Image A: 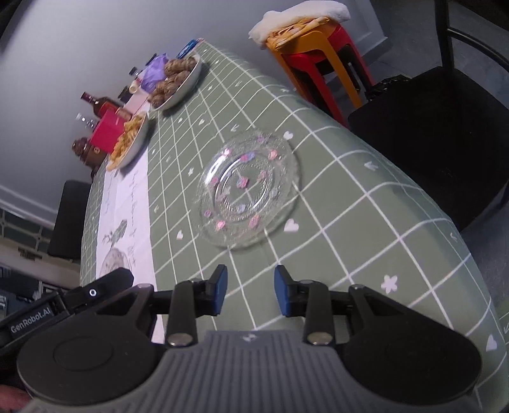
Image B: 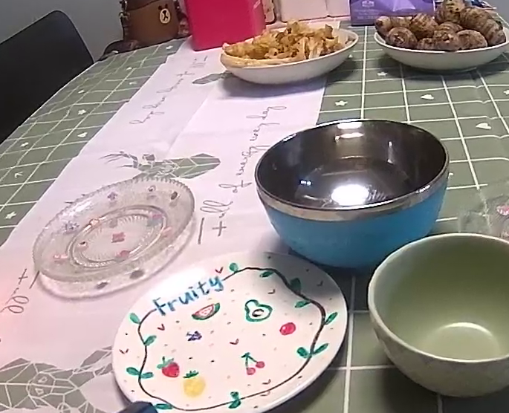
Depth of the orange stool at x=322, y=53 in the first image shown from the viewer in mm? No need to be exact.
About 694 millimeters.

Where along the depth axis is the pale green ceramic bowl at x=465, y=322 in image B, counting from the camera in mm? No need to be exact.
About 308 millimeters.

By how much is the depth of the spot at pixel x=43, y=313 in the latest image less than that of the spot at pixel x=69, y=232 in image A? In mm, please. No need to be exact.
350 millimeters.

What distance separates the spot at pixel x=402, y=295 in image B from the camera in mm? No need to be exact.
About 301 millimeters.

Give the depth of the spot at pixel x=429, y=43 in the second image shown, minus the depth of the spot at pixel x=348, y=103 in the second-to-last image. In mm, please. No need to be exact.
-436 millimeters.

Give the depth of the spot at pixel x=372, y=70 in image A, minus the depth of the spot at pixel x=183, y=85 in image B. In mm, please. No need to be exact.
252 millimeters.

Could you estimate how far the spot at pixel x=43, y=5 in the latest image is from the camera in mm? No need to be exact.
About 1248 millimeters.

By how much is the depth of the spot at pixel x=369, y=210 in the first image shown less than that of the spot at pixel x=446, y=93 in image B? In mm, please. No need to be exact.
445 millimeters.

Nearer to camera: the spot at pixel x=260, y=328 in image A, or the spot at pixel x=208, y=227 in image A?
The spot at pixel x=260, y=328 in image A.

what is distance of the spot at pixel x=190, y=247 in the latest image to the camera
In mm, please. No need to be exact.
About 449 millimeters.

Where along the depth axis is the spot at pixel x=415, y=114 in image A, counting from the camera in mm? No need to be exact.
About 443 millimeters.

